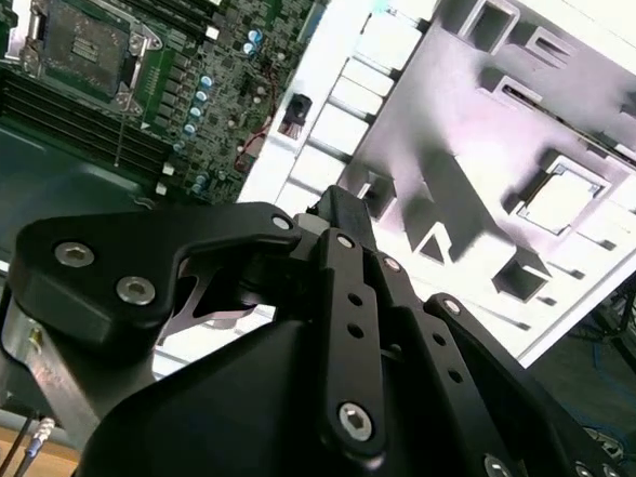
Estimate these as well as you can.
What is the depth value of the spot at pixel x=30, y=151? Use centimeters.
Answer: approximately 34.2 cm
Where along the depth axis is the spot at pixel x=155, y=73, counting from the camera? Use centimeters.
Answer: approximately 32.5 cm
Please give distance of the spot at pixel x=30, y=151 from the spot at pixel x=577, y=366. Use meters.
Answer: approximately 1.864 m
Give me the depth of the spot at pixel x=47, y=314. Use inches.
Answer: approximately 2.8 in
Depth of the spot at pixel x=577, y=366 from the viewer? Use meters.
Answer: approximately 1.635 m
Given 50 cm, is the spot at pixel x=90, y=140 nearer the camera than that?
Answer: yep
